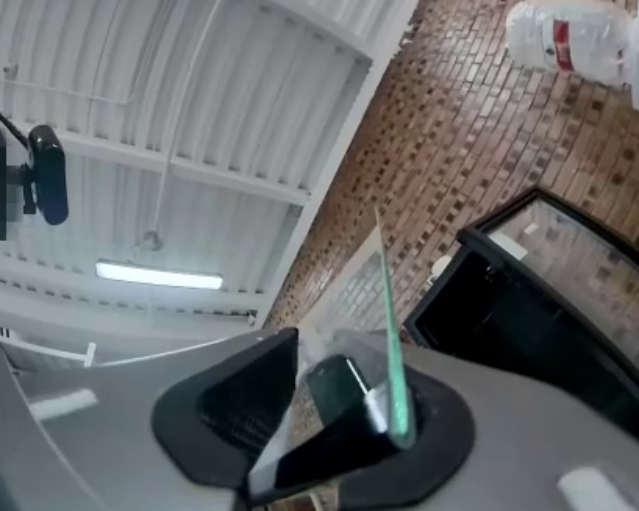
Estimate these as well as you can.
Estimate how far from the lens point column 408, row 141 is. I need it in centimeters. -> 128.5 centimeters.
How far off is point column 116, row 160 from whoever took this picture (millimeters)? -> 1462 millimeters.
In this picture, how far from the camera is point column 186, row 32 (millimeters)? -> 1157 millimeters.
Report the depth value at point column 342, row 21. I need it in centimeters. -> 144.8 centimeters.
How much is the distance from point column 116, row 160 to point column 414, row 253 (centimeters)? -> 230.0 centimeters.
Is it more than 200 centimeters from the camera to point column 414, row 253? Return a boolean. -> False
